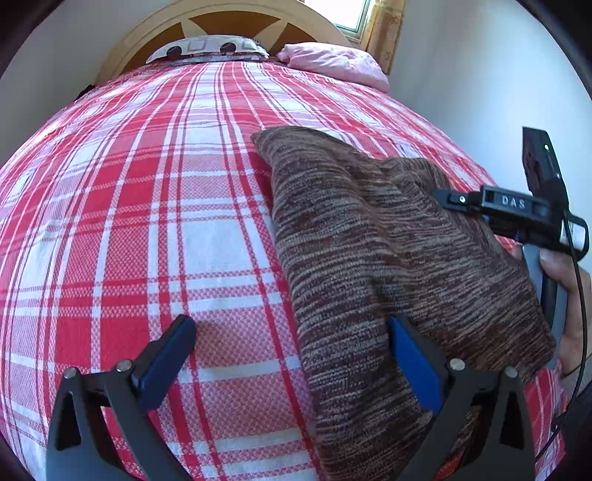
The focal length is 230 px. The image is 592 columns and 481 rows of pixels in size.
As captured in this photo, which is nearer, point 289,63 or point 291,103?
point 291,103

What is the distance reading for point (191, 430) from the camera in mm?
76

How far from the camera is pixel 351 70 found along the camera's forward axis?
83.5 cm

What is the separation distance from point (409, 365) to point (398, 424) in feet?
0.132

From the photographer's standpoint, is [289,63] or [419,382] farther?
[289,63]

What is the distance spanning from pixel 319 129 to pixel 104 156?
0.293 m

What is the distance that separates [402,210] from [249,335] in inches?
5.70

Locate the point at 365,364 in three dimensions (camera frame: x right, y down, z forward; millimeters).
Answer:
(36, 52, 92)

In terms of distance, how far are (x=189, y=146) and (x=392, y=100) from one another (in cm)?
95.4

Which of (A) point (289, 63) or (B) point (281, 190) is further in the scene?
(A) point (289, 63)

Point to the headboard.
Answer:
(229,14)

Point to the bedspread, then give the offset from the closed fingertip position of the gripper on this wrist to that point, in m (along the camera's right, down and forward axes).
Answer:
[147, 184], offset (-0.125, -0.094, 0.036)

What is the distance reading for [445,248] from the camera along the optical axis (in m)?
0.148

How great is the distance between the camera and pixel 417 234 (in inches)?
5.97

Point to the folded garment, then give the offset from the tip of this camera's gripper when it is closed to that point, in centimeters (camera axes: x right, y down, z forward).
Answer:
(389, 259), offset (5.7, -3.1, -1.0)

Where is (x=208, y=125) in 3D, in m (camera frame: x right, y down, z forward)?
(-0.105, -0.166, 0.251)

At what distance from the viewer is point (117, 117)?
0.879 ft

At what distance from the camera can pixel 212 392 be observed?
9.2 centimetres

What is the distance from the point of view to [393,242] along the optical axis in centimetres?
14.0

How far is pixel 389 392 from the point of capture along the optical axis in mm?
89
